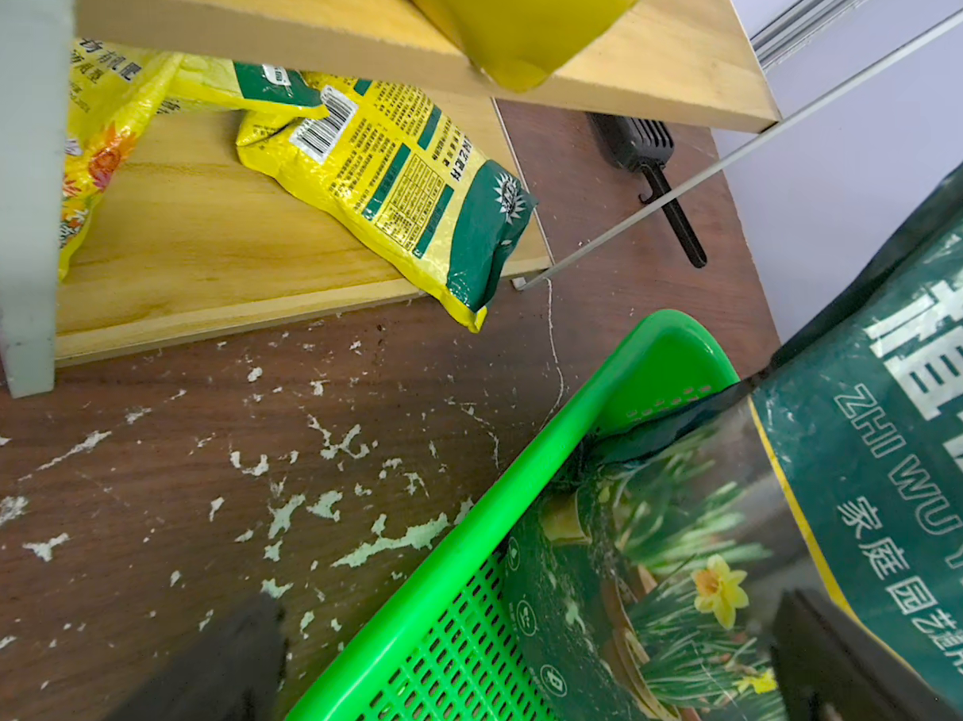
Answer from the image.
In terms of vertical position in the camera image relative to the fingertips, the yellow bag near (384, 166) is further up.
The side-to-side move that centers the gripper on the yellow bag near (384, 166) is 7.2 cm to the left.
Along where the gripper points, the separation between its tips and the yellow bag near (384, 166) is 22.3 cm.
